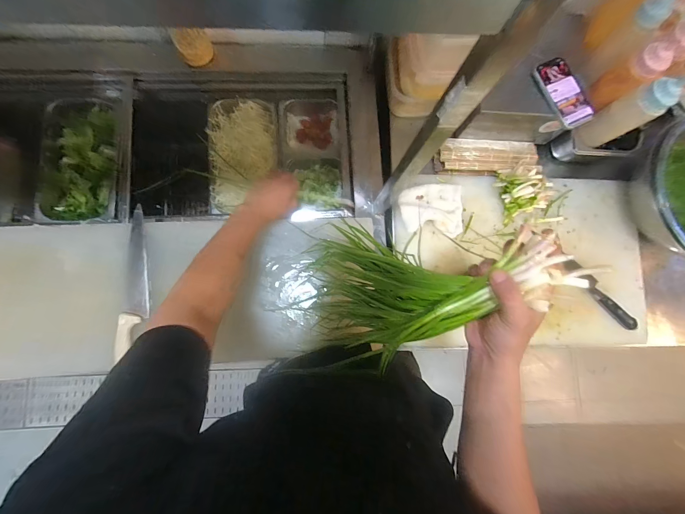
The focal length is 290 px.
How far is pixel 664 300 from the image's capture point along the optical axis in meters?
0.735

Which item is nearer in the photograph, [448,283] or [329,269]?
[448,283]

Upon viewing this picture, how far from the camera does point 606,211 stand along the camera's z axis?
712mm

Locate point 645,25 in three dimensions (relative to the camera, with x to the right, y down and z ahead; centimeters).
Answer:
(58.1, -44.4, 55.9)

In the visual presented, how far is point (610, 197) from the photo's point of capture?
2.349 ft

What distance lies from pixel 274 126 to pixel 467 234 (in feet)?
1.803

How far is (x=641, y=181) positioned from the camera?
684 millimetres

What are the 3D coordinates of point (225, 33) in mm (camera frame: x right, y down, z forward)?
(-278, -529, 692)

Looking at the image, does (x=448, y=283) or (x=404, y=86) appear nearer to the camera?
(x=448, y=283)

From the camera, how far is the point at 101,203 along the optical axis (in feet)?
2.429

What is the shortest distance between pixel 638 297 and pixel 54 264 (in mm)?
1326

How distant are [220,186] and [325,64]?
0.460 m

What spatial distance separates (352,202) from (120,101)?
60.9 centimetres

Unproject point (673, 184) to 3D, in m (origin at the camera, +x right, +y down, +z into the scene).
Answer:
(0.854, -0.187, 0.754)

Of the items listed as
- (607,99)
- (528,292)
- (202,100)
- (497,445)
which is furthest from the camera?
(202,100)

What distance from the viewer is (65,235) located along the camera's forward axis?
61.3cm

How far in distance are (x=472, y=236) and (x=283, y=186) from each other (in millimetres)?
444

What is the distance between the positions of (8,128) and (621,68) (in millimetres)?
1417

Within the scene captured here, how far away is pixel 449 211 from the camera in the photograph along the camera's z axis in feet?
2.227

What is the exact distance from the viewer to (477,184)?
70.1cm

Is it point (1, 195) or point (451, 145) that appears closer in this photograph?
point (451, 145)

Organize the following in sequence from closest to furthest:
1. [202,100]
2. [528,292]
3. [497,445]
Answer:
[528,292], [497,445], [202,100]

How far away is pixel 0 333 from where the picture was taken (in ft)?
2.045
